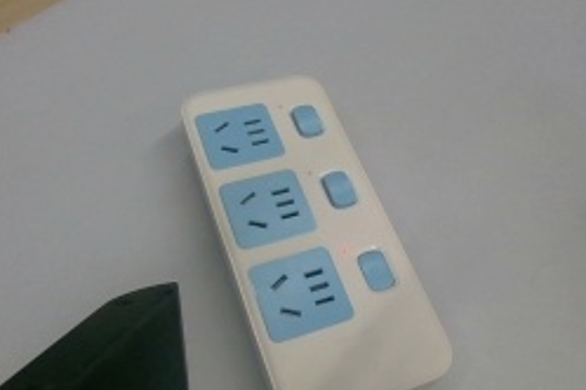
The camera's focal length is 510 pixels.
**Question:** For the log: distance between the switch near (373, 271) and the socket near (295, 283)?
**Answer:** approx. 1.3in

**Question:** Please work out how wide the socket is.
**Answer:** approx. 1.3in

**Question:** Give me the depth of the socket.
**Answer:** approx. 8.1in

